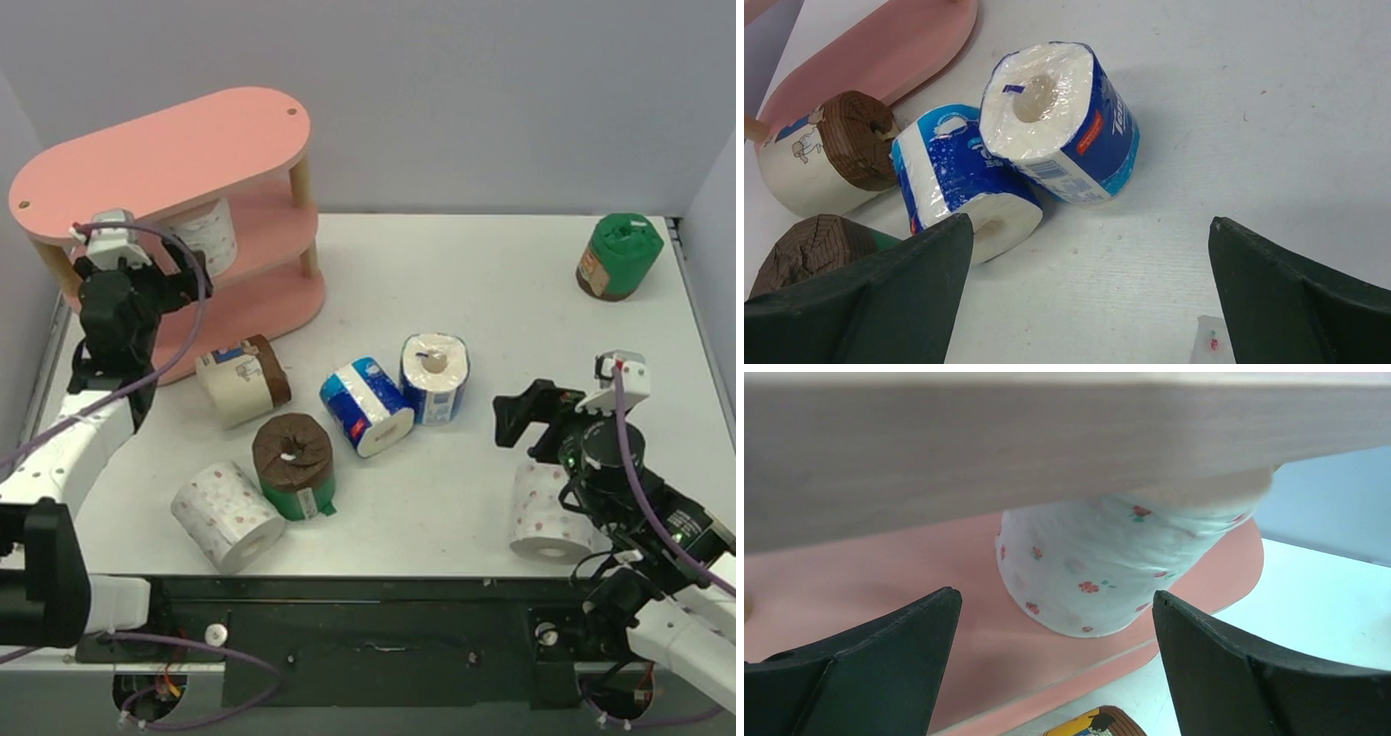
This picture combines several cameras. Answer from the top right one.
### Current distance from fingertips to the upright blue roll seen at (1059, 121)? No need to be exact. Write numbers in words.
Sixteen centimetres

